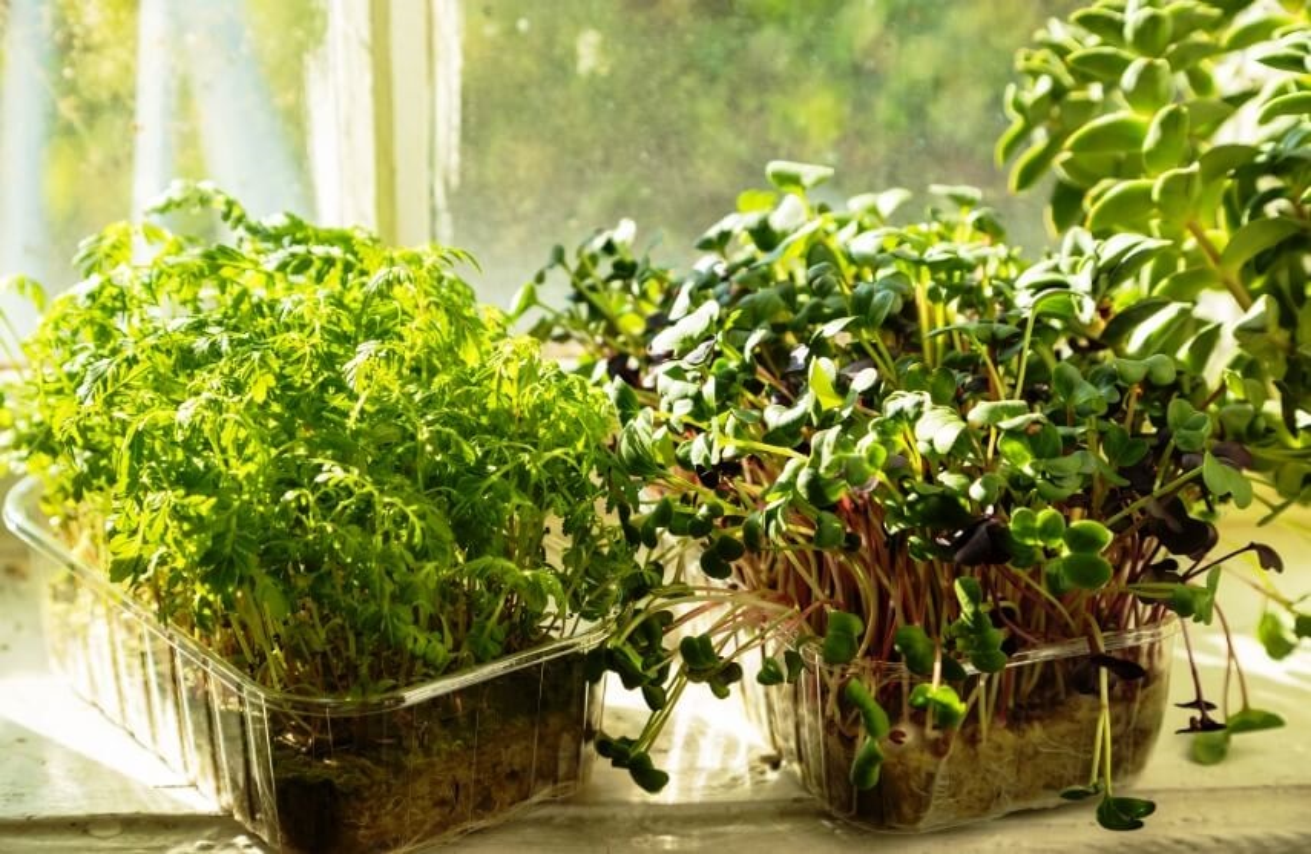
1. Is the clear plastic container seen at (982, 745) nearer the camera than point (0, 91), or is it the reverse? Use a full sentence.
In the comparison between the clear plastic container seen at (982, 745) and point (0, 91), the closer to the camera is the clear plastic container seen at (982, 745).
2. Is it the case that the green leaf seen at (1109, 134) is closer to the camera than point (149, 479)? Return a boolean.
false
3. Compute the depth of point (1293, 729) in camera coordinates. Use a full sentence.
In camera coordinates, point (1293, 729) has a depth of 78.7 centimetres.
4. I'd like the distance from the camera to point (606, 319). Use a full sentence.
Point (606, 319) sits 80.2 centimetres from the camera.
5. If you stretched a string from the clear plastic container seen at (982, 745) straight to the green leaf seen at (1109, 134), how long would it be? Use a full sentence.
The straight-line distance between the clear plastic container seen at (982, 745) and the green leaf seen at (1109, 134) is 21.3 centimetres.
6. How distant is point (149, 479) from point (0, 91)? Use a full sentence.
distance from point (0, 91) to point (149, 479) is roughly 30.7 centimetres
